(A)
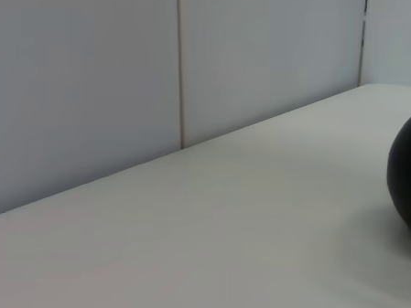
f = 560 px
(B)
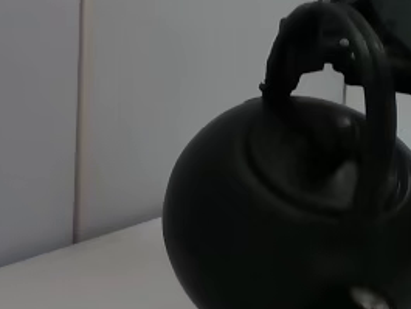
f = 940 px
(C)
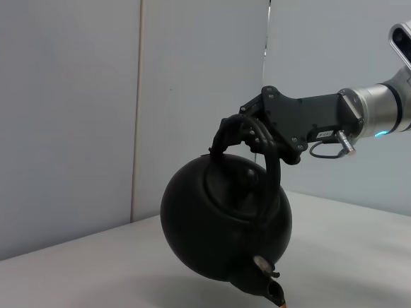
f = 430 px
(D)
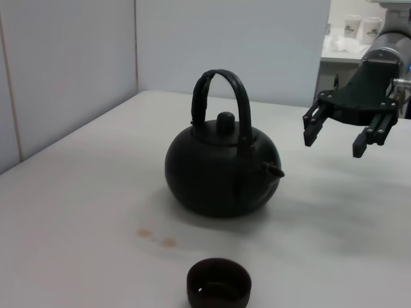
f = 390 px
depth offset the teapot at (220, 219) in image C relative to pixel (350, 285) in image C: -150 millimetres
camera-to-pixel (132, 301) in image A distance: 303 millimetres
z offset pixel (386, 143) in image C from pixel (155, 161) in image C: 142 millimetres
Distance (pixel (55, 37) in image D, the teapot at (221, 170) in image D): 368 millimetres
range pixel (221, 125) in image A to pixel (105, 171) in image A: 163 millimetres
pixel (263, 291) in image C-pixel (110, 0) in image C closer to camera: pixel (263, 291) in image C
